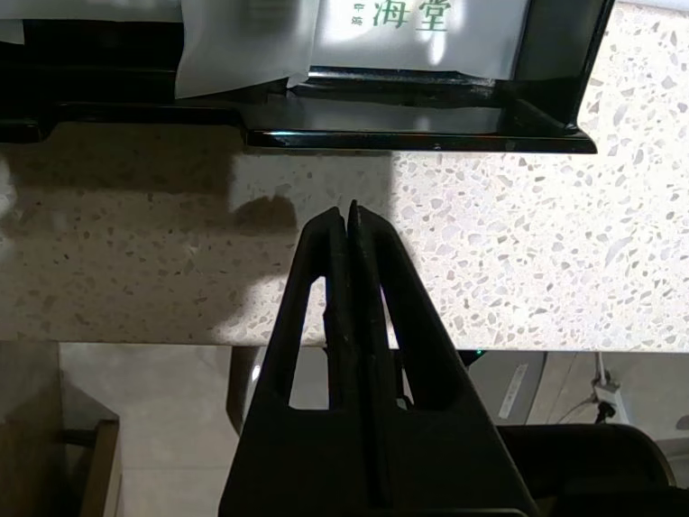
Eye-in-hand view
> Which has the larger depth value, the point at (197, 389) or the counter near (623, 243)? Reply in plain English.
The point at (197, 389), it's more distant.
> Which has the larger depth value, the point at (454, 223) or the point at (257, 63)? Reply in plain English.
The point at (454, 223), it's more distant.
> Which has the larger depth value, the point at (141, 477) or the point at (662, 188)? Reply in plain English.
The point at (141, 477), it's more distant.
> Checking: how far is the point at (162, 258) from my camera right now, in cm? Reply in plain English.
18.6cm.
